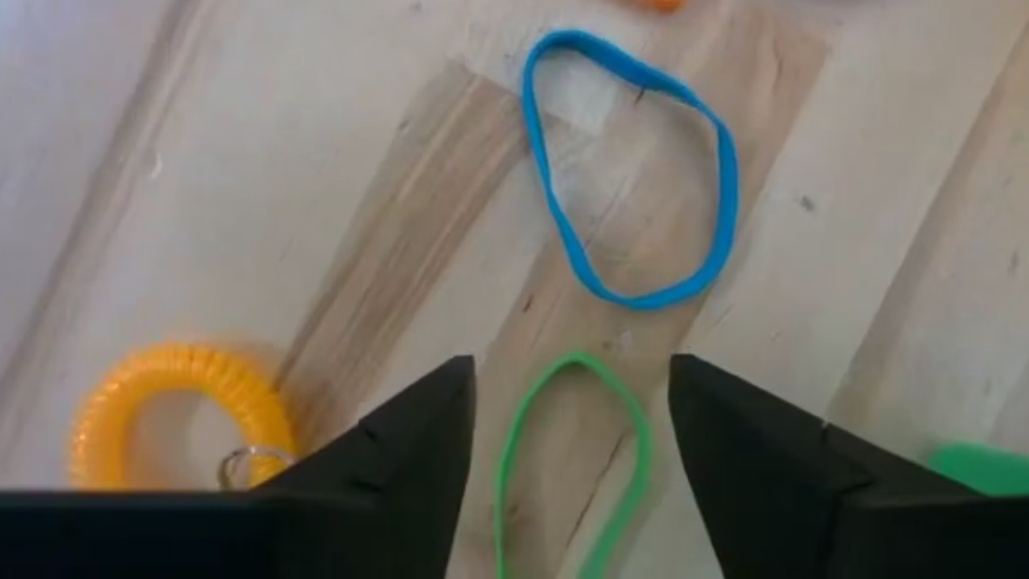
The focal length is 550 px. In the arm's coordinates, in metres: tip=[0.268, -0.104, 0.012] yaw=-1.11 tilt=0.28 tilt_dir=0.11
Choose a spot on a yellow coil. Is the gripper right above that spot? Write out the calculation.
Yellow coil: pixel (180, 418)
Going straight down, the gripper lands at: (555, 345)
Error right in the image ≈ -0.090 m
Error up in the image ≈ -0.015 m
Image right, in the arm's axes = (cos(yaw), sin(yaw)) = (cos(-1.11), sin(-1.11)) = (0.445, -0.896)
Image up, in the arm's axes = (-sin(yaw), cos(yaw)) = (0.896, 0.445)
Move = error right · image right + error up · image up = -0.090 · (0.445, -0.896) + (-0.015) · (0.896, 0.445) = (-0.053, 0.074) m
New position = tip + move = (0.268, -0.104) + (-0.053, 0.074) = (0.215, -0.030) m
Length of the move = √((-0.053)² + 0.074²) = 0.091 m
Lined up (within 0.02 m)? 0.091 ≥ 0.02, so no
